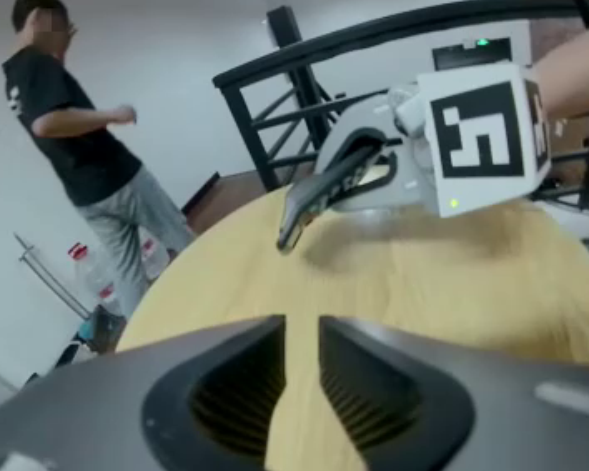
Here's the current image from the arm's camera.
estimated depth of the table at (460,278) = 22.4 cm.
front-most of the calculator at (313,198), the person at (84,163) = The calculator.
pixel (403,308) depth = 22.9 cm.
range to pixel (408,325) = 21.5 cm.
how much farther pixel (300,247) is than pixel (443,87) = 24.1 cm.
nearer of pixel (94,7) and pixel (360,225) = Pixel (360,225).
